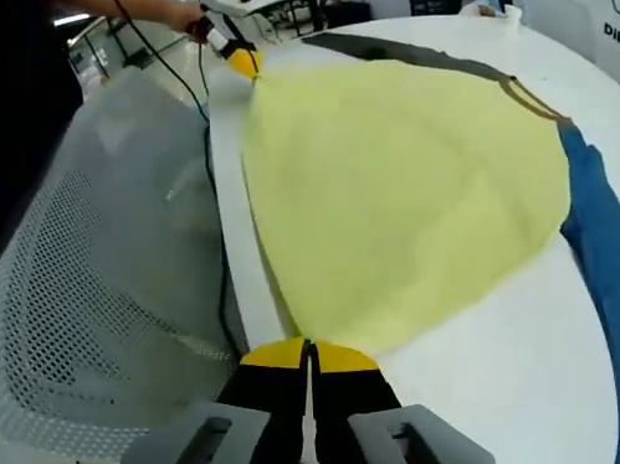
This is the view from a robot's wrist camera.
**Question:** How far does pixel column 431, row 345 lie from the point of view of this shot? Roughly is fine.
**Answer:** It's roughly 6 inches from the lens.

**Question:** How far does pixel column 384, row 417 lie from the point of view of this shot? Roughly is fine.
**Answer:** It's roughly 2 inches from the lens.

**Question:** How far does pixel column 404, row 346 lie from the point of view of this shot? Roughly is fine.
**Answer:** It's roughly 6 inches from the lens.

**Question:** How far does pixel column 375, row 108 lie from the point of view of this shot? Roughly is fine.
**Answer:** It's roughly 11 inches from the lens.

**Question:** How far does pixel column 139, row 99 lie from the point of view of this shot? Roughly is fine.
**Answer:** It's roughly 10 inches from the lens.

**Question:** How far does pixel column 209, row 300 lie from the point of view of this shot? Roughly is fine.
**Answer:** It's roughly 8 inches from the lens.

